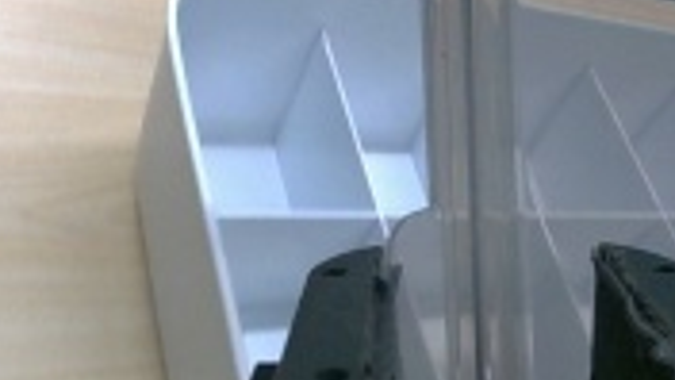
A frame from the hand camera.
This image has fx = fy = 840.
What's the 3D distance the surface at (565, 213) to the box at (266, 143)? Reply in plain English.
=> 18.9 cm or so.
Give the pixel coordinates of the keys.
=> I'd need a view that shows the keys, and this one doesn't.
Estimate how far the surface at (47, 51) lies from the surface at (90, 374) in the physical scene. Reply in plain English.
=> ~12.3 cm
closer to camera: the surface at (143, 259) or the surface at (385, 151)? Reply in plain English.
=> The surface at (143, 259) is the nearer one.
